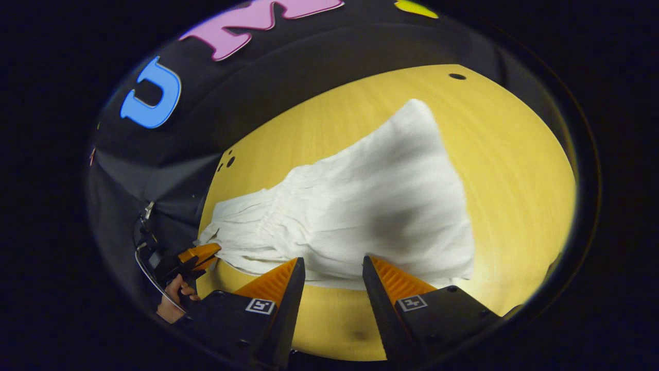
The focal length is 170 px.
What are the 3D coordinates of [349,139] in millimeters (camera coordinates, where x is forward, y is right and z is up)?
(317, 39, 113)

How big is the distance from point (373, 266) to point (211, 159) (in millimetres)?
804

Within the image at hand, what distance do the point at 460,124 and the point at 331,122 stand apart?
0.955 ft

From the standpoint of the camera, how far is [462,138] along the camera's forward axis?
201 mm

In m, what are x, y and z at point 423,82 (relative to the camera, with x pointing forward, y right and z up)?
(0.302, 0.255, 0.332)

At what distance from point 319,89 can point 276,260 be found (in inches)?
21.45

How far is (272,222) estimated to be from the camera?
0.273 meters

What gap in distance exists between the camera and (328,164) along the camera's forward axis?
272 millimetres

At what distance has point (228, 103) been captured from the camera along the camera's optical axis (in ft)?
1.252

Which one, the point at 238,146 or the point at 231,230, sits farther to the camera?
the point at 238,146

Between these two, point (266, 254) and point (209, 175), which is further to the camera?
point (209, 175)

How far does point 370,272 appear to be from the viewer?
114mm

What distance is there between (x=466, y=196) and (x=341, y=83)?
50.1 centimetres

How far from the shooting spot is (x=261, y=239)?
271 mm

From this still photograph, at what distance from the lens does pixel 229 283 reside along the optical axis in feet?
0.936

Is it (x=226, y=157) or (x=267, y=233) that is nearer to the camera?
(x=267, y=233)

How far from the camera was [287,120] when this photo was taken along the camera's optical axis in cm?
47.9

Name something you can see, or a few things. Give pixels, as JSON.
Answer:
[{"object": "yellow wood-grain table", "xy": [515, 170]}]
